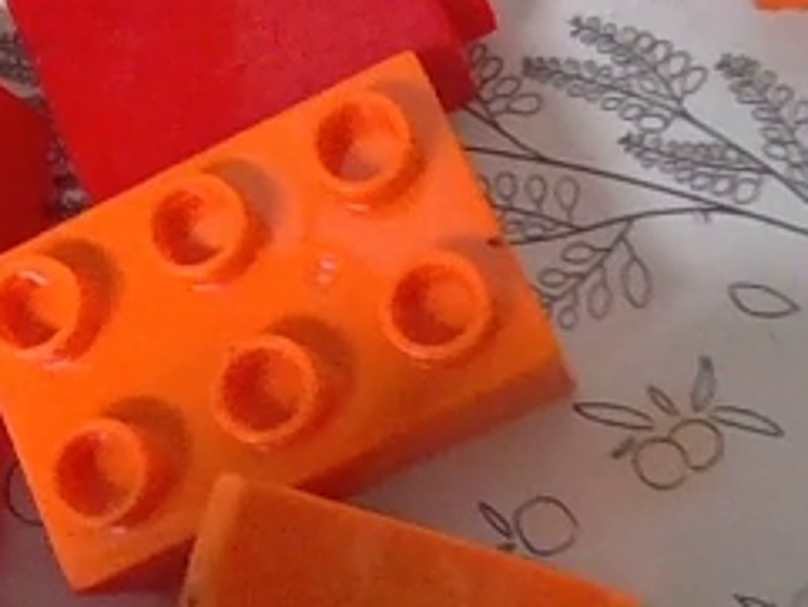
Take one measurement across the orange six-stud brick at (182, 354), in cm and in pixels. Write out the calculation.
True size ≈ 4.7 cm
Endpoints: (8, 431), (496, 217)
Apparent size = sqrt((496 - 8)^2 + (431 - 217)^2) = 533 px
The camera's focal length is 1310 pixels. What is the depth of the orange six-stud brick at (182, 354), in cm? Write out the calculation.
Distance = focal length * true size / apparent size = 1310 * 4.7 / 533 = 11.6 cm
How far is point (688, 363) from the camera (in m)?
0.13
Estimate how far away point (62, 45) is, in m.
0.13
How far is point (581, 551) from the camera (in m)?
0.13
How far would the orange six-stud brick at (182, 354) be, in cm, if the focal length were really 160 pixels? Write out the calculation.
Distance = focal length * true size / apparent size = 160 * 4.7 / 533 = 1.4 cm
